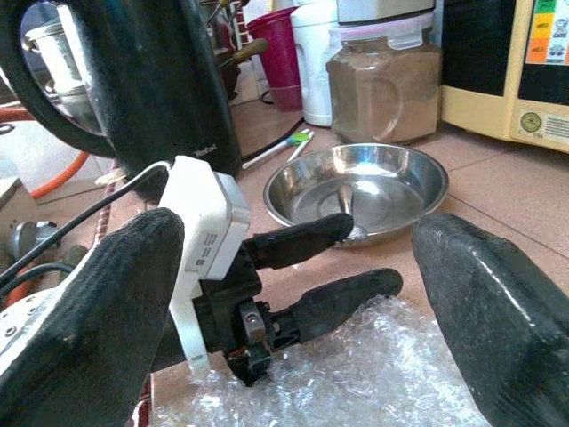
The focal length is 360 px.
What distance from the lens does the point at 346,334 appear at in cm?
18.3

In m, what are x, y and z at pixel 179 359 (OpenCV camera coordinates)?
(-0.053, 0.076, 0.177)

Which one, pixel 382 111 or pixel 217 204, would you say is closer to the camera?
pixel 217 204

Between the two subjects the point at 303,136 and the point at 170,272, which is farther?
the point at 303,136

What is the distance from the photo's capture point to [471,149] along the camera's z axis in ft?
1.30

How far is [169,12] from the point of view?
34.6cm

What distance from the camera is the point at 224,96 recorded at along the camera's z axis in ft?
1.34

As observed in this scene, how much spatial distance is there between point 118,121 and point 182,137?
2.63 inches

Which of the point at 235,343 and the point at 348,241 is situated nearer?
the point at 235,343

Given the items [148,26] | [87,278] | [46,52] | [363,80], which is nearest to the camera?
[87,278]

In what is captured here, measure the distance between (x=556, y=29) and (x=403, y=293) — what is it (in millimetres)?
254

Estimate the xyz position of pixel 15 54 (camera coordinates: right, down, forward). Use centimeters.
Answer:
(-24.3, -14.0, 31.5)

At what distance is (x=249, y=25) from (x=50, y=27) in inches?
11.41

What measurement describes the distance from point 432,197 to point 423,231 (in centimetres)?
22.1

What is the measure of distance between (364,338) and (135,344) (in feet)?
0.44

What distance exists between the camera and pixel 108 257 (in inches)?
2.68

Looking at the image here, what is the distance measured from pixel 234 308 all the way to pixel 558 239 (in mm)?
239

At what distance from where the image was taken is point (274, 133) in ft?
1.84

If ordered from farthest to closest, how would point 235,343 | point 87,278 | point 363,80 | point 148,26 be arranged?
point 363,80, point 148,26, point 235,343, point 87,278

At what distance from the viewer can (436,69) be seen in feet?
1.29

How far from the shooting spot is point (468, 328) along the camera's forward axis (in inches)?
2.90

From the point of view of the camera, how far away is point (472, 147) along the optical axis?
0.40 m

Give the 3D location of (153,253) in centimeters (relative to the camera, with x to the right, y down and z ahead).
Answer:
(-2.9, 0.9, 7.7)
